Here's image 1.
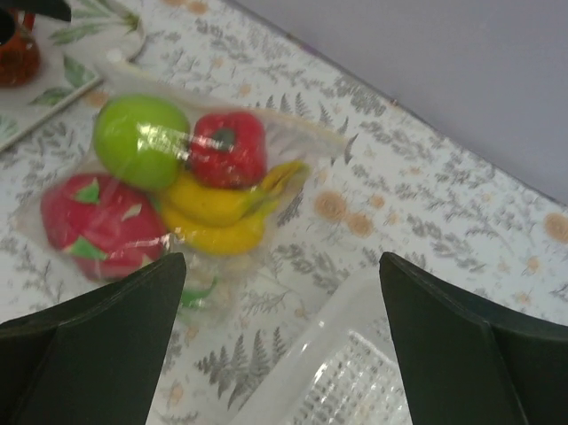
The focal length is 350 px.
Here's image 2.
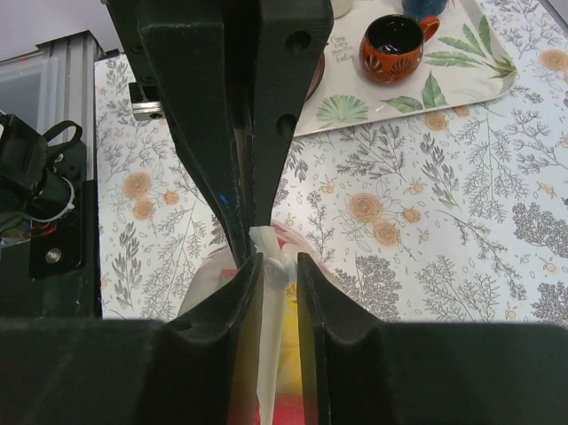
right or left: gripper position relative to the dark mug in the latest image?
left

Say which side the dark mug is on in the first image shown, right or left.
left

